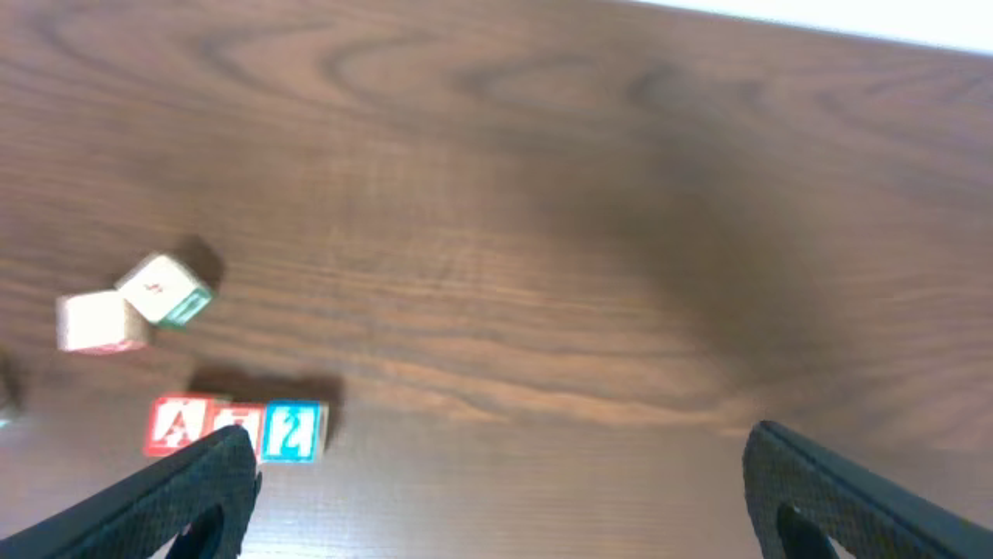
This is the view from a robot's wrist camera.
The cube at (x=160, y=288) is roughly 4cm across.
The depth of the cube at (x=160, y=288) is 29cm.
